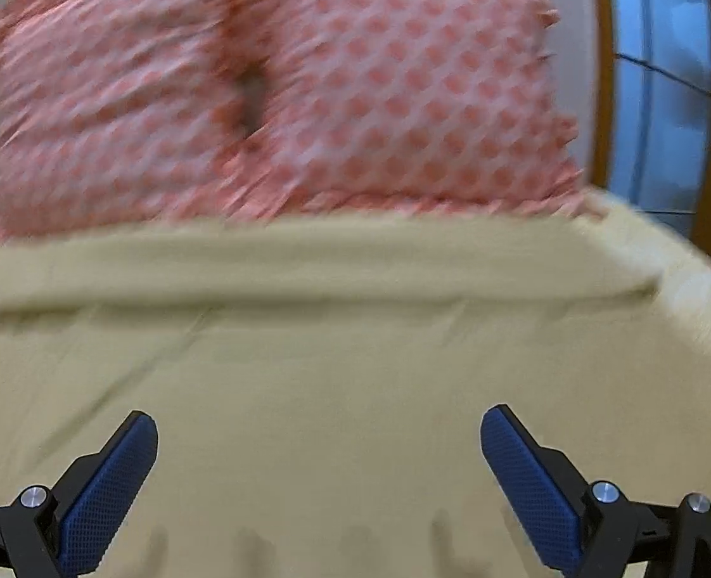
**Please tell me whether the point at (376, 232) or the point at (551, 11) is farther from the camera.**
point at (551, 11)

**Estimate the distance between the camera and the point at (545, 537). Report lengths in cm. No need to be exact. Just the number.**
7

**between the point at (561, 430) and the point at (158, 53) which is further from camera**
point at (158, 53)

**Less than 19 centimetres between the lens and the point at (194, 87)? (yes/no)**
no

